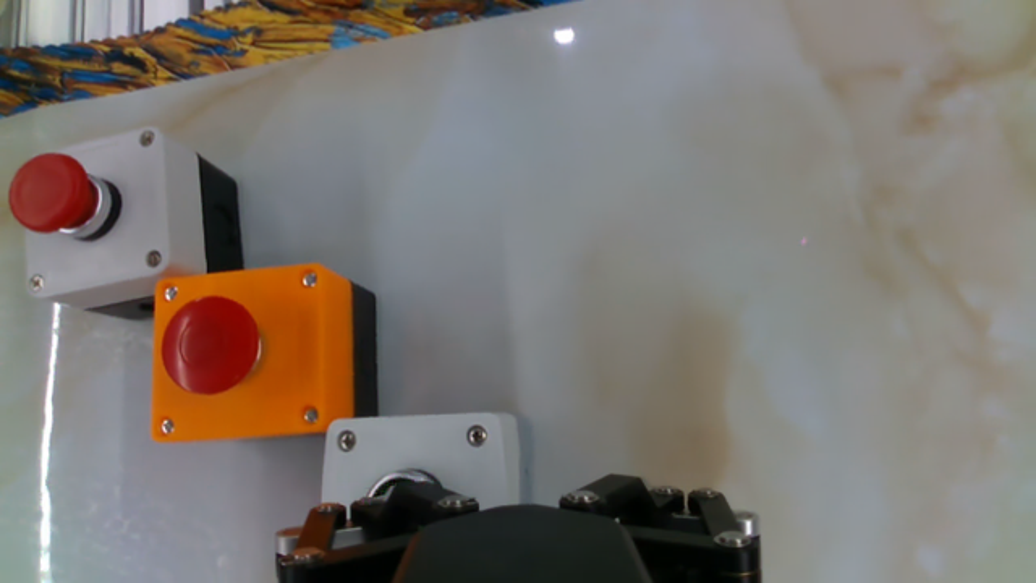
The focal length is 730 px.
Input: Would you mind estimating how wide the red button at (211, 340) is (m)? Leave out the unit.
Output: 0.039
